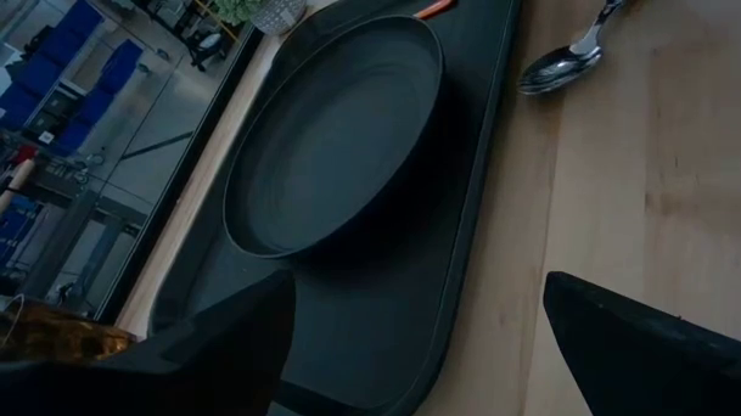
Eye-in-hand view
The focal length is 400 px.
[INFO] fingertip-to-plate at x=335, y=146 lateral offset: Left by 6.7 cm
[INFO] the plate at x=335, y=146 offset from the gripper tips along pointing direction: 28.9 cm
